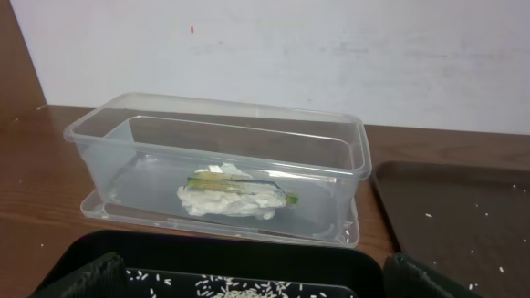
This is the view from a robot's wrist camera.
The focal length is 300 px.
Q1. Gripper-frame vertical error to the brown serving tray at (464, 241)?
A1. down 0.147 m

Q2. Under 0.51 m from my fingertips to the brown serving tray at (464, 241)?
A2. yes

